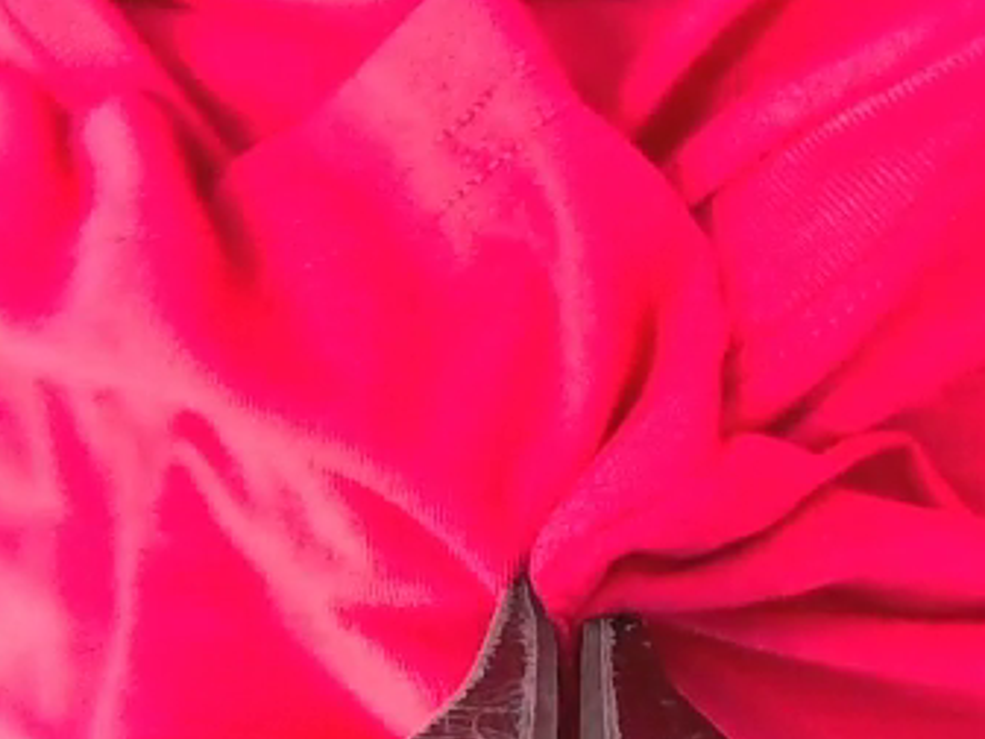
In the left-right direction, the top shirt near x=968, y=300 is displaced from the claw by 43mm to the right.
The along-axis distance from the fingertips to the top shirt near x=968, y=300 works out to 12mm.
